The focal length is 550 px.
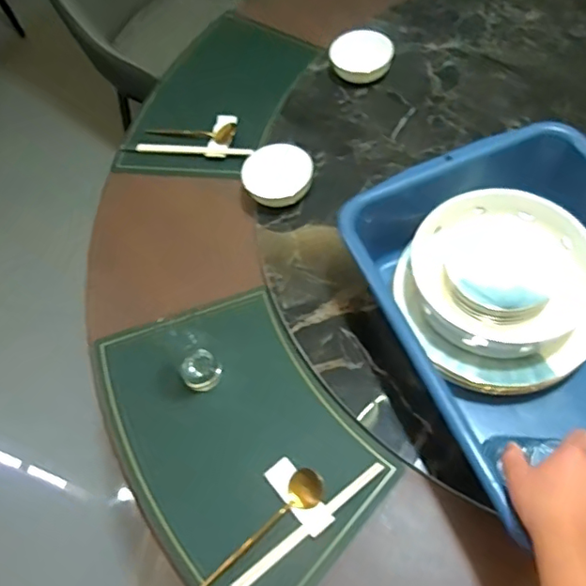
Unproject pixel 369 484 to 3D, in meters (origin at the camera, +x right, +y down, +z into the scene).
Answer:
(0.100, 0.249, 0.715)

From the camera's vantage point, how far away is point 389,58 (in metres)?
1.074

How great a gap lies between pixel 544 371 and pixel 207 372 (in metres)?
0.466

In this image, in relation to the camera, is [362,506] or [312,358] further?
[312,358]

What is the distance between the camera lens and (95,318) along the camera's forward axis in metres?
0.925

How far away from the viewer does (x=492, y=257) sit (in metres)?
0.780

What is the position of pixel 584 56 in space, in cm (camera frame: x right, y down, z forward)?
(56.9, -46.1, 106.9)

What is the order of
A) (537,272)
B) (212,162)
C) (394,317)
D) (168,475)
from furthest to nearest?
(212,162) → (168,475) → (537,272) → (394,317)

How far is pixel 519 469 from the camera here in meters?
0.549

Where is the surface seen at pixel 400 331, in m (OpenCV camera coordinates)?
(0.131, 0.047, 0.668)

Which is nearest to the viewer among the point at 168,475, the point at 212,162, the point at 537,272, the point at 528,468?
the point at 528,468

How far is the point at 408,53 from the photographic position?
112.3 cm

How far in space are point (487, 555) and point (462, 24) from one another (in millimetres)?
1015

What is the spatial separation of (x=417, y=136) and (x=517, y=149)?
254 millimetres

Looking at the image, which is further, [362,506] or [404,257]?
[404,257]

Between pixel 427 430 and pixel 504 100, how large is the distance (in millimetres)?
660

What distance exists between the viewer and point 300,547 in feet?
2.267

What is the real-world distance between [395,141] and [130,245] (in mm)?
510

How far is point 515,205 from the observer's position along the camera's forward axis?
2.580 feet

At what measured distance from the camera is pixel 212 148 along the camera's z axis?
1059 mm

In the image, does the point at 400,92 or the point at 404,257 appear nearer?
the point at 404,257

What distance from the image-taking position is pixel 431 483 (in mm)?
721

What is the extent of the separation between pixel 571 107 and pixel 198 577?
3.262 ft
